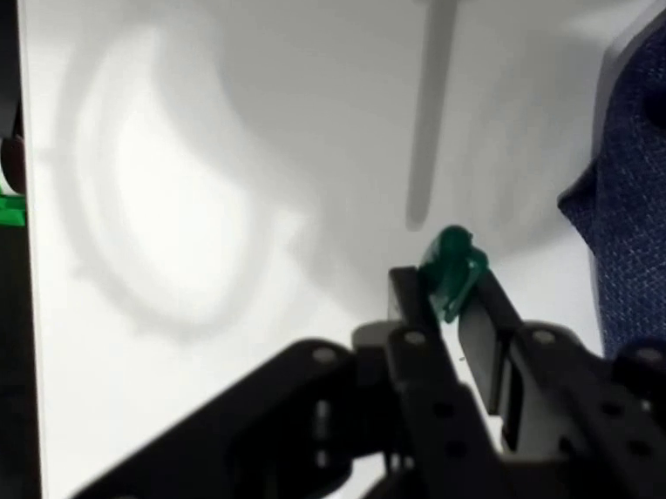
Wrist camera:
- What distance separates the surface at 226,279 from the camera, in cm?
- around 31.7 cm
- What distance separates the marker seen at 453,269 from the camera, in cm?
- around 15.9 cm
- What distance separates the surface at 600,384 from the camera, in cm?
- around 10.6 cm
